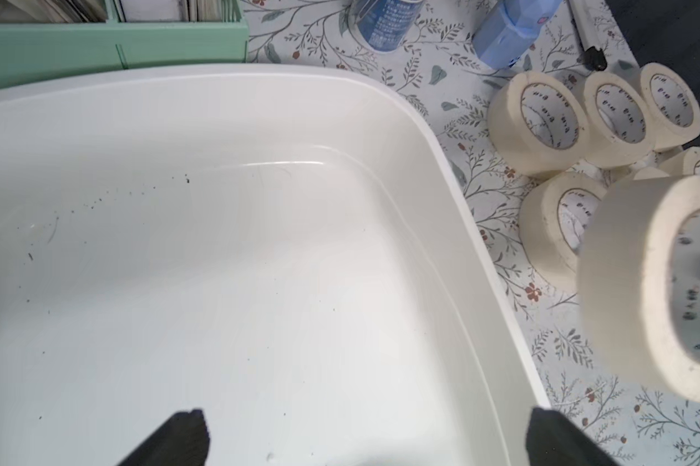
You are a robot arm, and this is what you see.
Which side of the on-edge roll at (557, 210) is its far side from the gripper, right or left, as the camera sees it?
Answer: right
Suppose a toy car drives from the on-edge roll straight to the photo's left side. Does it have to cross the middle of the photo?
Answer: yes
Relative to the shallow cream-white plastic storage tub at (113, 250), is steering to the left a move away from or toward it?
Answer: toward
